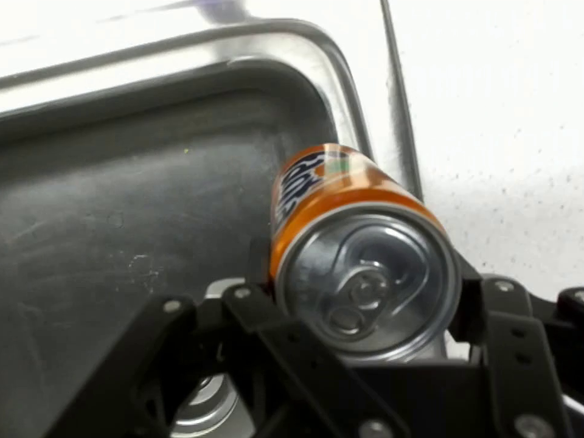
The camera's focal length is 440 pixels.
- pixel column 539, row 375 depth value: 8.4 centimeters
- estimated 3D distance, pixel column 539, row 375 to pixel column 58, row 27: 30.2 centimeters
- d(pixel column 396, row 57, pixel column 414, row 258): 19.9 centimeters
